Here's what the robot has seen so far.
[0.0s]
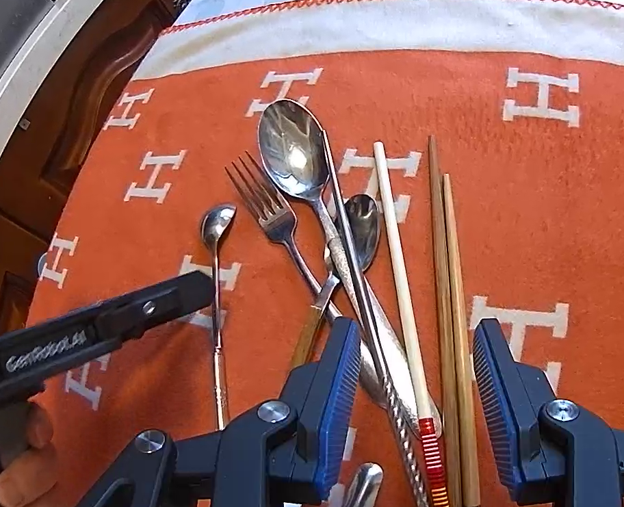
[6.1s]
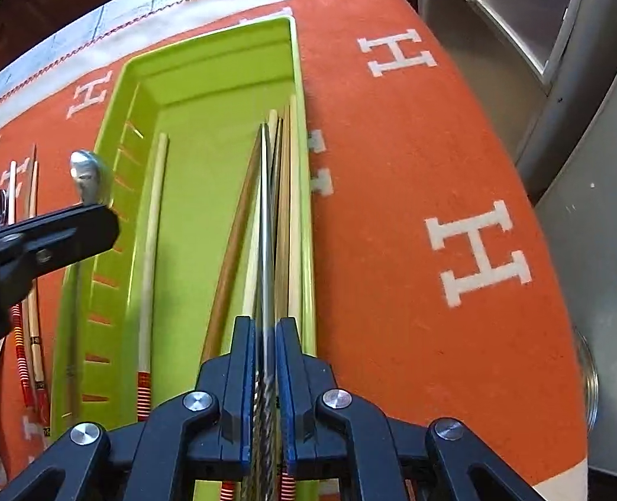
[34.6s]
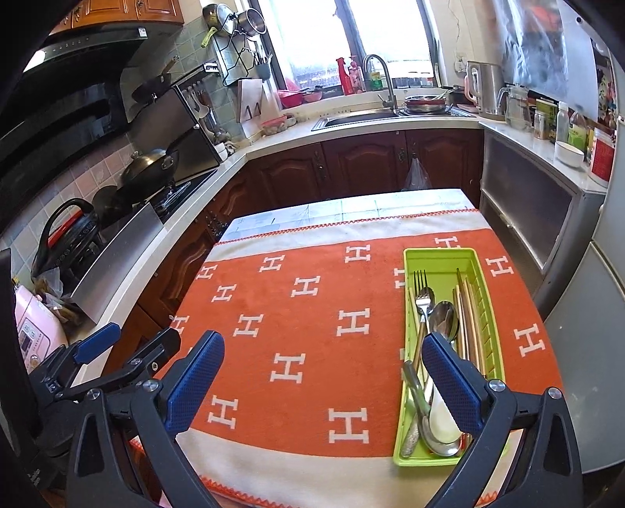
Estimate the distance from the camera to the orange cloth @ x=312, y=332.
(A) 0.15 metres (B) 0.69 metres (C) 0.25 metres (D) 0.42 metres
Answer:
(D) 0.42 metres
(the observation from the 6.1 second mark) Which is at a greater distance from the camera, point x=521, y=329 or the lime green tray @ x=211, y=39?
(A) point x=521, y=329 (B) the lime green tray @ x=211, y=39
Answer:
(B) the lime green tray @ x=211, y=39
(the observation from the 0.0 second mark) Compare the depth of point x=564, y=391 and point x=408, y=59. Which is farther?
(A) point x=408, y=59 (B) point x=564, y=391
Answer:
(A) point x=408, y=59
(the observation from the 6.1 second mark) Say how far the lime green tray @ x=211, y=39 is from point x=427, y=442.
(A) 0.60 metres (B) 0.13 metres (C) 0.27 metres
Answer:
(C) 0.27 metres
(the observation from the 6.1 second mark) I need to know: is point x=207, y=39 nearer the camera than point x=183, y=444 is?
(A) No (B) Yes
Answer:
(A) No
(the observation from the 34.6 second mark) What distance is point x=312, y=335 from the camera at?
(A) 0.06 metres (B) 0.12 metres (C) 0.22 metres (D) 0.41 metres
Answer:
(D) 0.41 metres
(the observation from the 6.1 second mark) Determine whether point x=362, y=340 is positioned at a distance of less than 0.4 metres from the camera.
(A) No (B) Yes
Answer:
(B) Yes
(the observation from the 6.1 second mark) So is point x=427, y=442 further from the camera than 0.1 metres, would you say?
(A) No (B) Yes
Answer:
(A) No
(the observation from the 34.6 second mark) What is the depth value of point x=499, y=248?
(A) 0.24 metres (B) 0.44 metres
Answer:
(B) 0.44 metres
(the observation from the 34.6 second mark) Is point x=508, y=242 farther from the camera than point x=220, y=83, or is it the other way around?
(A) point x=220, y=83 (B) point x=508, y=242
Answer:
(A) point x=220, y=83
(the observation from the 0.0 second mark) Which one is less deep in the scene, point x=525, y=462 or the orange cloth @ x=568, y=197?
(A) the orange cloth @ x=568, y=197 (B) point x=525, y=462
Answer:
(B) point x=525, y=462
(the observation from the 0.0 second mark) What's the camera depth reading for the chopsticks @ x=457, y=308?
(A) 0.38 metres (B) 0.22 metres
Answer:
(B) 0.22 metres
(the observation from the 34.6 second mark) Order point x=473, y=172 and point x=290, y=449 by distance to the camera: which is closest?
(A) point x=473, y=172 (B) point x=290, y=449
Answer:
(B) point x=290, y=449
